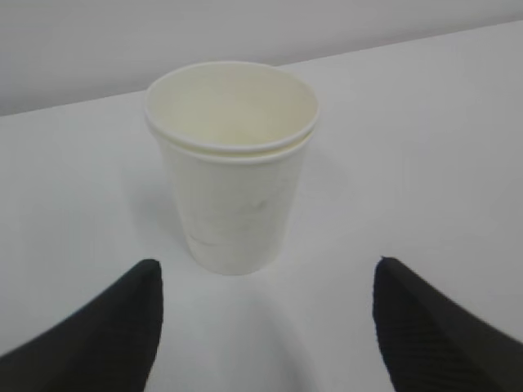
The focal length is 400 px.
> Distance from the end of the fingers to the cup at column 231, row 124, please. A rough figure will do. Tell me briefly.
Estimated at 4 inches.
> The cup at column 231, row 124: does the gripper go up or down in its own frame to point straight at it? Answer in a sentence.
Move the gripper up.
